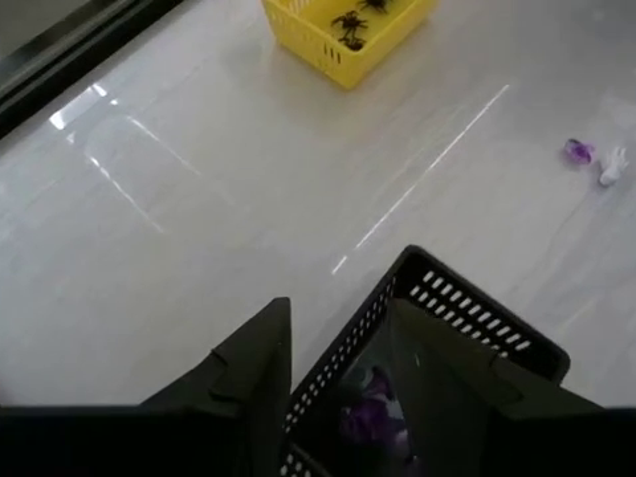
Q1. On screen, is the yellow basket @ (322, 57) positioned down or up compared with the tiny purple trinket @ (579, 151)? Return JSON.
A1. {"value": "up"}

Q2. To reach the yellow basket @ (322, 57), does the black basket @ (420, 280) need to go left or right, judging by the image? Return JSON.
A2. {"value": "left"}

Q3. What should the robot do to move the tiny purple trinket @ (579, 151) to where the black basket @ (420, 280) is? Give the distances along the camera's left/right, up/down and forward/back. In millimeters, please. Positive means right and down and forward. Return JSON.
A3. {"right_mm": -150, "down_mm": 99, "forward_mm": -69}

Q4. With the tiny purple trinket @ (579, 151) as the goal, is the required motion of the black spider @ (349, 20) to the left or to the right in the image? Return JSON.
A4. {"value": "right"}

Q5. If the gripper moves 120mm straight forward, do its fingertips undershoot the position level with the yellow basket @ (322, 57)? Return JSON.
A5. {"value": true}

